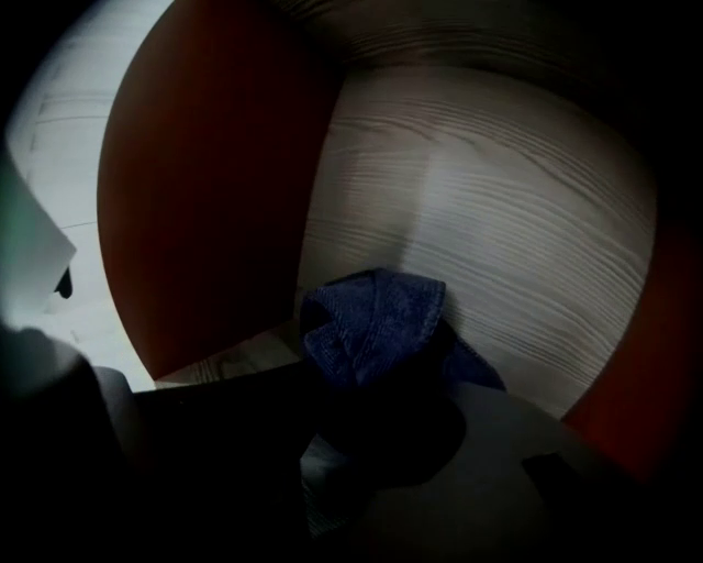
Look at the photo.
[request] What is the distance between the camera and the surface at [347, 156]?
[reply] Roughly 10.5 centimetres.
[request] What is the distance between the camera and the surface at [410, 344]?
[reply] Roughly 8.9 centimetres.
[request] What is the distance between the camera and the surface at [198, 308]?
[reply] Roughly 8.1 centimetres.
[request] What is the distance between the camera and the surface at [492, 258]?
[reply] Roughly 7.5 centimetres.
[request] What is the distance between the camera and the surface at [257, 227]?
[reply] Roughly 10.0 centimetres.
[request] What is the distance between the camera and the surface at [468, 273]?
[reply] Roughly 8.3 centimetres.
